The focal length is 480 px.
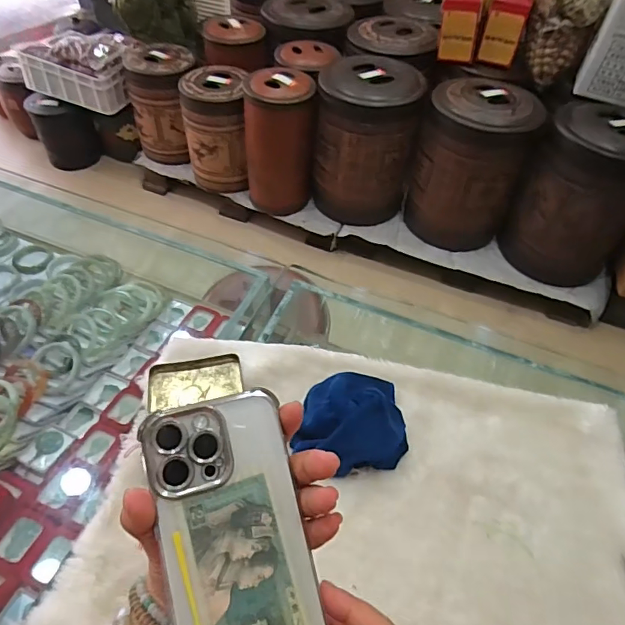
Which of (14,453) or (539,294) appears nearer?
(14,453)

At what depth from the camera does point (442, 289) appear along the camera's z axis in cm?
195.3

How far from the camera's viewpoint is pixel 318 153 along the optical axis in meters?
1.786

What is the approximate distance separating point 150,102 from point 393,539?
2.017 metres

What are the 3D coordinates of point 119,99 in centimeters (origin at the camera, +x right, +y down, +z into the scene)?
(-82.7, -91.5, 205.3)

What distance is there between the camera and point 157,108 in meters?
1.987

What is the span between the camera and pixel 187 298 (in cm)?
87.5

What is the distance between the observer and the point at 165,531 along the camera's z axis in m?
0.254

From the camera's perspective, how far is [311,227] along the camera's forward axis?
1999mm

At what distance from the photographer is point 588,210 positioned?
154.9cm

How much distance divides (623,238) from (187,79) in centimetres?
166.8

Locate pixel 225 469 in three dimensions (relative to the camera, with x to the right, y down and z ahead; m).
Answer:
(-0.049, 0.088, 0.269)

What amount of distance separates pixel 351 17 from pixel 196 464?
2.166 metres

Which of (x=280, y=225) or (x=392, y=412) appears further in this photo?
(x=280, y=225)

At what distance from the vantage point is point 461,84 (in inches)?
63.88

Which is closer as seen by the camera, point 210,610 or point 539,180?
point 210,610

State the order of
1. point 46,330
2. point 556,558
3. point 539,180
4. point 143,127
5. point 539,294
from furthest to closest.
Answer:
1. point 143,127
2. point 539,294
3. point 539,180
4. point 46,330
5. point 556,558

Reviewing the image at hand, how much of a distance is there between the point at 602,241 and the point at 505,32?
79.6 cm

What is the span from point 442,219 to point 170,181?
1.258 meters

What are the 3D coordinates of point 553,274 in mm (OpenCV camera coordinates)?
(891, -139, 1769)

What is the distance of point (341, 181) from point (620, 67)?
0.930 metres

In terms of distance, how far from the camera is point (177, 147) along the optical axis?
81.69 inches

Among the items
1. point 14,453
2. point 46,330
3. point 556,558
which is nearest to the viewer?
point 556,558
